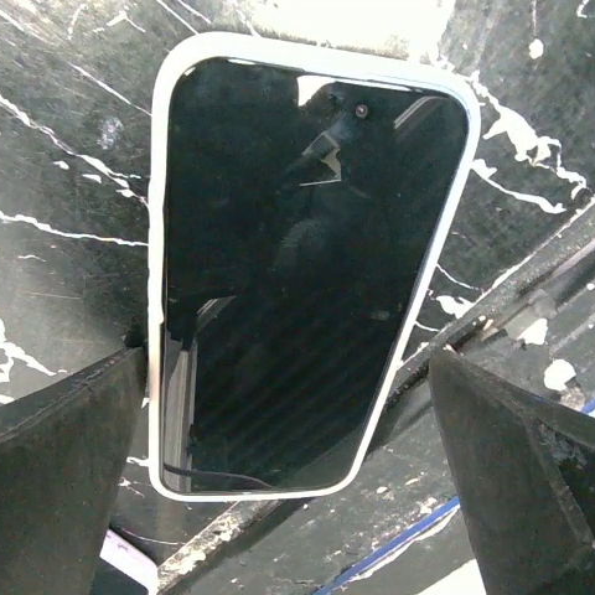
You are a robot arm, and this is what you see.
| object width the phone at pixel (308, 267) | 77 millimeters. |
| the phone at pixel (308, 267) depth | 129 millimeters. |
